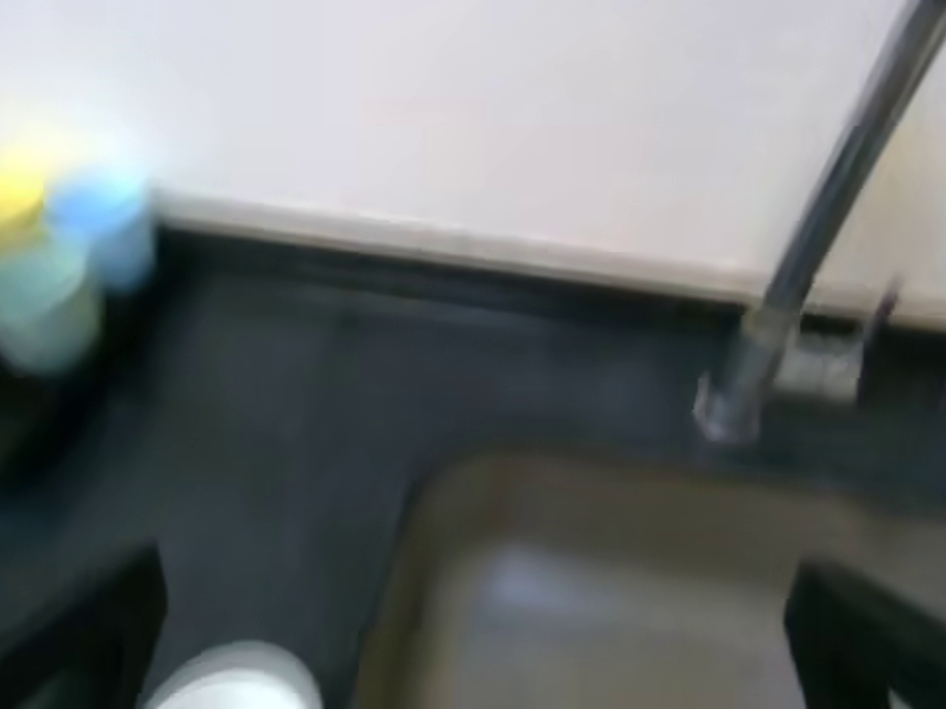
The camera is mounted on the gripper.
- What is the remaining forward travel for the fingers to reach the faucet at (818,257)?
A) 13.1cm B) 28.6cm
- B)
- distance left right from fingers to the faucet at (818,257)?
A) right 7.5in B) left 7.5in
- A)
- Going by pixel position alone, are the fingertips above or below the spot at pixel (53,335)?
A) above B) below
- B)
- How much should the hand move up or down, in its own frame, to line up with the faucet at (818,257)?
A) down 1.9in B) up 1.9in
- A)
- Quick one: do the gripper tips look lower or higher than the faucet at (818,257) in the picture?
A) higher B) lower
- B)
